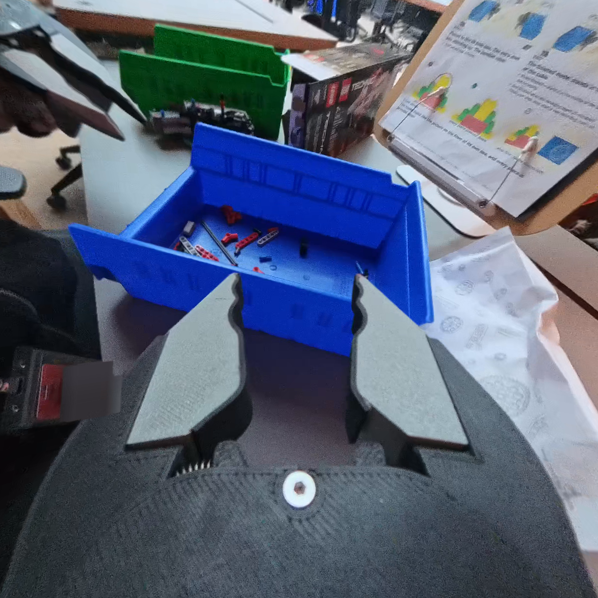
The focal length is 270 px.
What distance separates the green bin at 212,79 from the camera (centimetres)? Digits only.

47.3

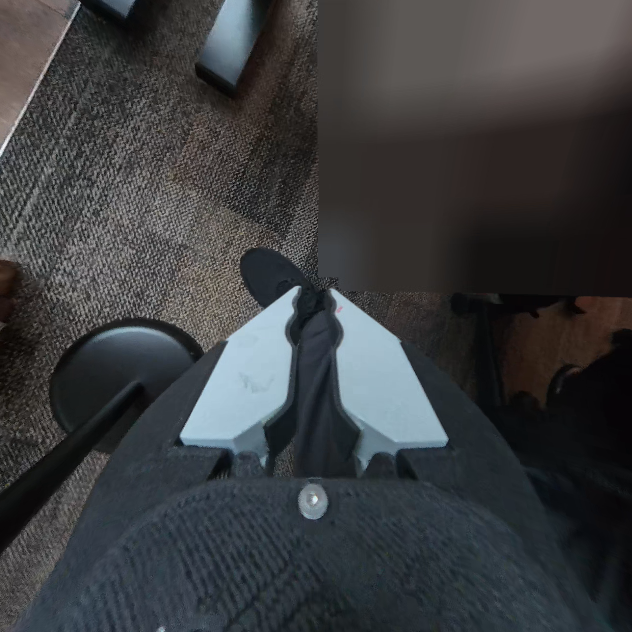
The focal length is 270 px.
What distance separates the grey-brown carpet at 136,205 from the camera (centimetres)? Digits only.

48.6

